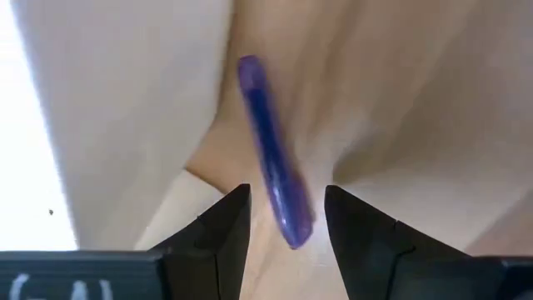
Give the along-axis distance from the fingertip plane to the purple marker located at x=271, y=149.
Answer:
1.0 centimeters or so.
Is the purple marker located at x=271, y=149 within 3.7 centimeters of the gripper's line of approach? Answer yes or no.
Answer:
Yes.
